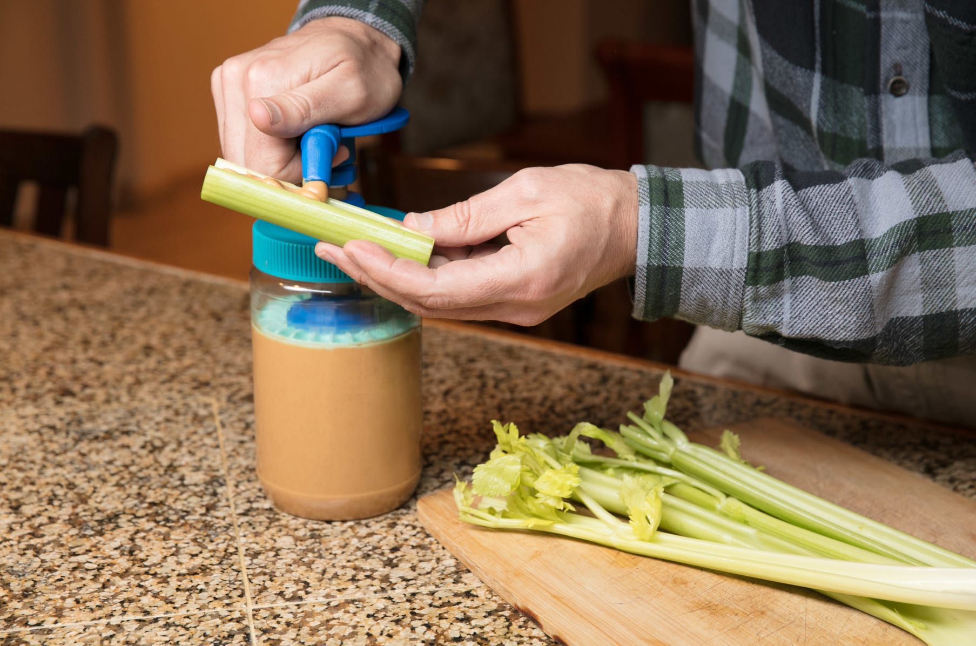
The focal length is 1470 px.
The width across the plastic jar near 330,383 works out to 10 cm.
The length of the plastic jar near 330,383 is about 17 cm.
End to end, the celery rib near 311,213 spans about 13 cm.
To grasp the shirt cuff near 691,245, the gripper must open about 6 cm.
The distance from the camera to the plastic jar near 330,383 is 86 cm.
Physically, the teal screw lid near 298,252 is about 9 cm in length.
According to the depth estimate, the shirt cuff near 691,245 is 85 cm from the camera.
